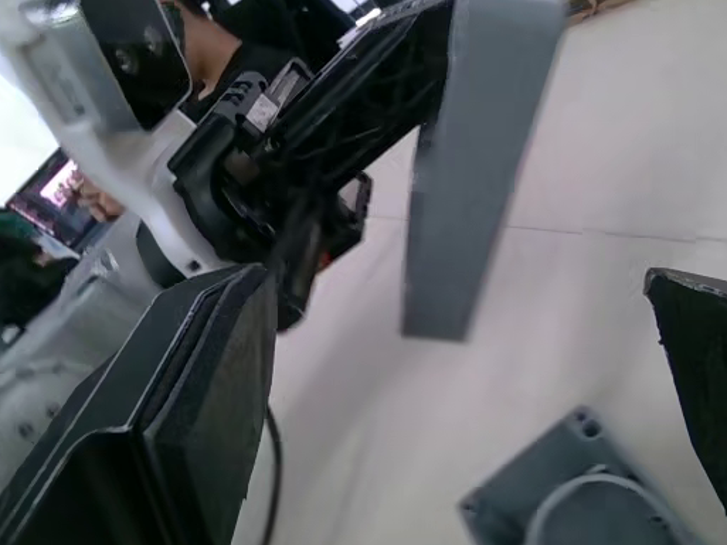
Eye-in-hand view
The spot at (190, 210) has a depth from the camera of 7 inches.
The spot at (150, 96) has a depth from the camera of 7 inches.
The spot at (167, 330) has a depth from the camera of 3 inches.
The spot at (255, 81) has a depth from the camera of 7 inches.
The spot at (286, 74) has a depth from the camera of 8 inches.
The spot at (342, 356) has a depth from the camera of 16 inches.
